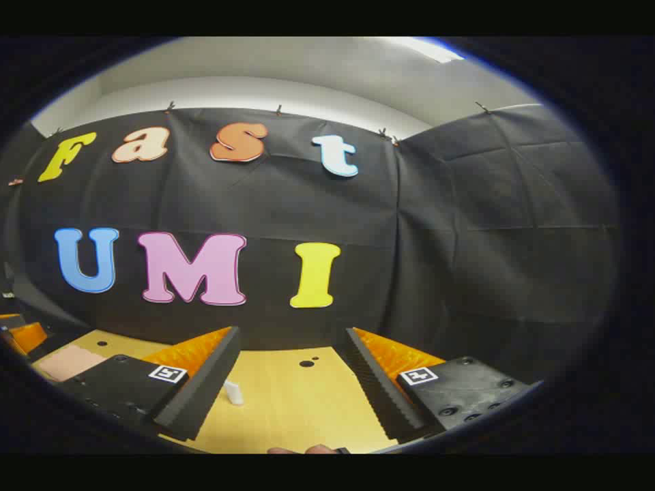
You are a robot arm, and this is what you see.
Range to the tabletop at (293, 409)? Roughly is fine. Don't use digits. Thirty-nine centimetres
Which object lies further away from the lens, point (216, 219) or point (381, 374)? Point (216, 219)
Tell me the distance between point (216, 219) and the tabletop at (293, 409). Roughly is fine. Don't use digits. Seventy-one centimetres
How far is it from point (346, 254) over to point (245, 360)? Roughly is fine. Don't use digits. Sixty-one centimetres
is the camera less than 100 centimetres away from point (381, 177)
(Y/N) Y
